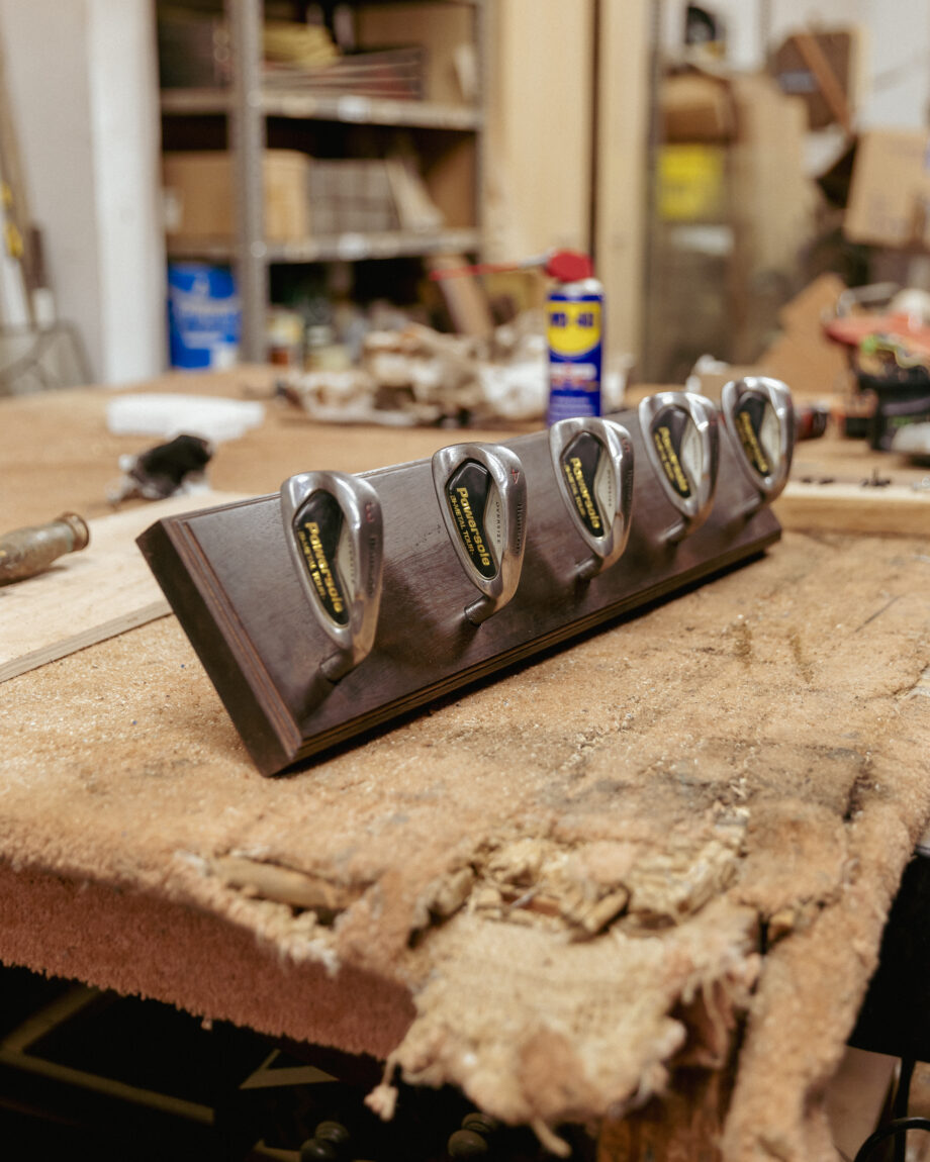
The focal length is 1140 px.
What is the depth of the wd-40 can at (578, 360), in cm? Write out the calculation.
Opposite edges: (575, 281), (578, 416)
Physical span: about 16.3 cm
Apparent span = sqrt((578 - 575)^2 + (416 - 281)^2) = 135 px
Distance = focal length * physical span / apparent span = 1140 * 16.3 / 135 = 137.6 cm
